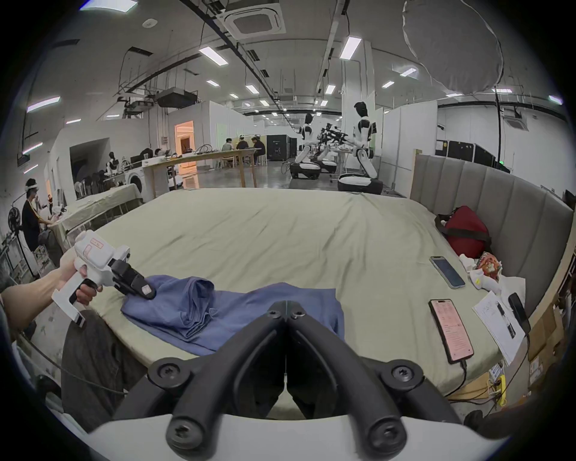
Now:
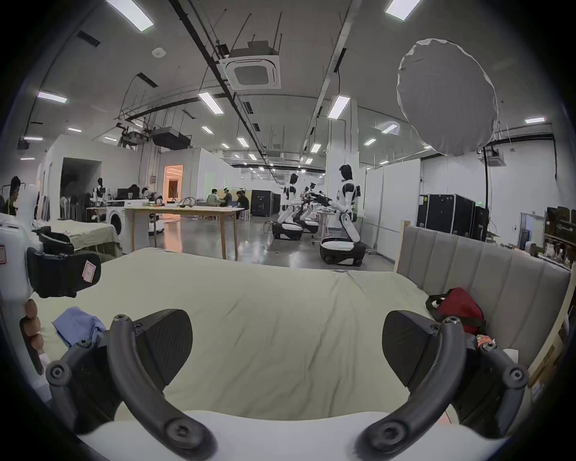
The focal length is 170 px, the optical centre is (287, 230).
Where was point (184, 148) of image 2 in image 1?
[192, 104]
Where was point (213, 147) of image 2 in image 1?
[221, 99]
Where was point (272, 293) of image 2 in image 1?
[291, 204]
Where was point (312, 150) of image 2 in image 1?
[327, 92]
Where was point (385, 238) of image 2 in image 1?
[403, 178]
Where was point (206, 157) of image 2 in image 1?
[216, 109]
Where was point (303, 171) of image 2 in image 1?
[319, 114]
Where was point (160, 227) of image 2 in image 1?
[179, 181]
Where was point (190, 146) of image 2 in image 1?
[197, 101]
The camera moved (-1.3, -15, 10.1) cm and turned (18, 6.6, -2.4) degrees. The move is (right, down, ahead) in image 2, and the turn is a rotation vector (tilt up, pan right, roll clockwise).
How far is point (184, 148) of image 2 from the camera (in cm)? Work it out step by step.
Match in image 1: (192, 104)
Lens distortion: too large to triangulate
Depth ≈ 586.6 cm
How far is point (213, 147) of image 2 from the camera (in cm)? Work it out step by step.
Match in image 1: (221, 99)
Lens distortion: too large to triangulate
Depth ≈ 748.0 cm
